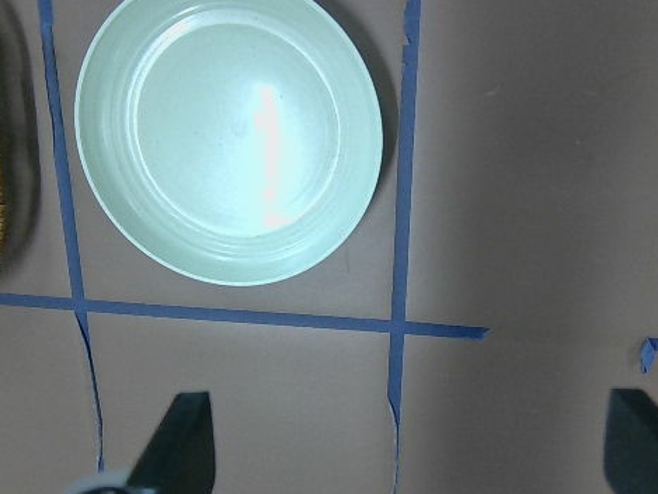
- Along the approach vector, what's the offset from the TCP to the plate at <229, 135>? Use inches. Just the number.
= 11.0
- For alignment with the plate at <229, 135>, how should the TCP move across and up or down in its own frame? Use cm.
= left: 10.2 / up: 5.4
